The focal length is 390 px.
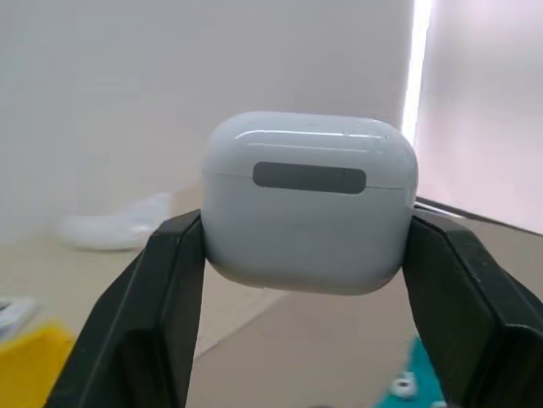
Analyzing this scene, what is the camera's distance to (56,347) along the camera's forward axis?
0.253 m

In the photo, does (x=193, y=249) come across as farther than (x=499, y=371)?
Yes

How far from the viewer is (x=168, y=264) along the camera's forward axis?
2.87 inches

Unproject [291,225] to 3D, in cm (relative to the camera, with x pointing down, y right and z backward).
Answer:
(0.5, 0.5, -8.7)

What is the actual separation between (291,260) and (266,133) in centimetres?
3.0

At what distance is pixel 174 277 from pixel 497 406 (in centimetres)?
6.1

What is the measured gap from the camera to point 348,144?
8.2cm

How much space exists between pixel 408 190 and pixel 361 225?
0.013m

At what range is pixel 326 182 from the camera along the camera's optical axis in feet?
0.274

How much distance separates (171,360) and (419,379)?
0.995ft

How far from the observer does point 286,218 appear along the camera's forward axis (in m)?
0.086

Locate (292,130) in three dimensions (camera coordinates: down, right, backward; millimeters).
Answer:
(-16, 5, -84)

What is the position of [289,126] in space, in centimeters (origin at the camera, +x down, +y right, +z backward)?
(-1.7, 0.4, -8.5)

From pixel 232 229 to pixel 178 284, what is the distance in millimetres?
20

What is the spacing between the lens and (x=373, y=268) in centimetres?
8.9

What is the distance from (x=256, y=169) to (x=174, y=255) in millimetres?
25

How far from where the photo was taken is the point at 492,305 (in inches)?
2.46

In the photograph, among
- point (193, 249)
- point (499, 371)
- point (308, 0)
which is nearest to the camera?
point (499, 371)

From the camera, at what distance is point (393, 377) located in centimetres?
31.3

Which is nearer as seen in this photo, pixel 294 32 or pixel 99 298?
pixel 99 298

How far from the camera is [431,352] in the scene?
7.9 centimetres

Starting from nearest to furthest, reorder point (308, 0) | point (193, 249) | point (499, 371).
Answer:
point (499, 371), point (193, 249), point (308, 0)
